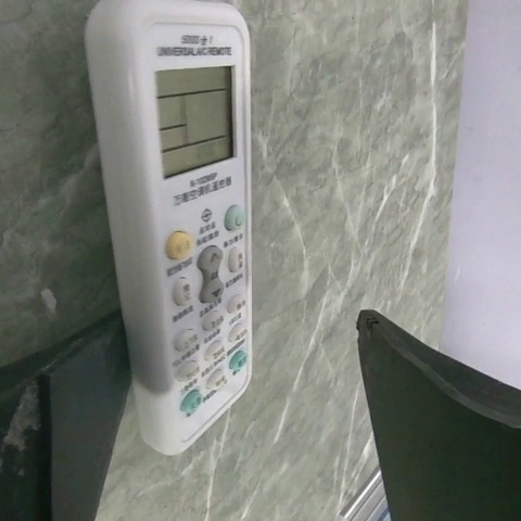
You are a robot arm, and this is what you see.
Checking alignment with the remote control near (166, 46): does the arm go left or right?
Answer:
left
Give me the depth of the remote control. No need to be exact.
Answer:
Estimated at 10cm.
